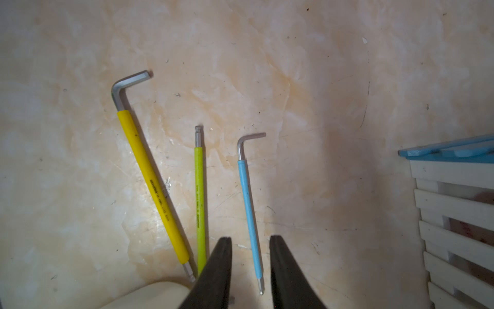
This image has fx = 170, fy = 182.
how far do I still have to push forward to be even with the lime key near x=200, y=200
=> 6.3 centimeters
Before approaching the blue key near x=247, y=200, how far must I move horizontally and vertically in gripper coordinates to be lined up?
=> 0.1 centimeters to the left and 2.5 centimeters down
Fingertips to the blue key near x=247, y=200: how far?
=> 7.2 centimeters
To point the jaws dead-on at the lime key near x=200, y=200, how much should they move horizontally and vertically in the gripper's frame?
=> 4.5 centimeters to the left and 2.2 centimeters down
